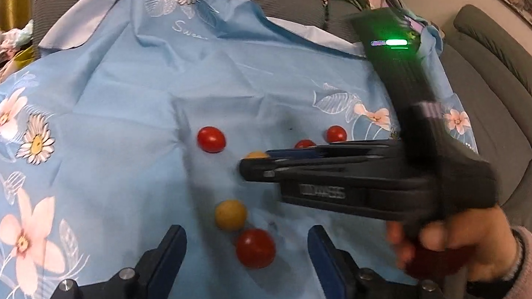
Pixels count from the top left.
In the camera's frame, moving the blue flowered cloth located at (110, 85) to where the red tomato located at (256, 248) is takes 0.171 metres right, 0.157 metres down and 0.061 metres back.
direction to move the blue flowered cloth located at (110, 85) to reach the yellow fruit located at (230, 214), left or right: right
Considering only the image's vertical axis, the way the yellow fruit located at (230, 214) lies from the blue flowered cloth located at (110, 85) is down.
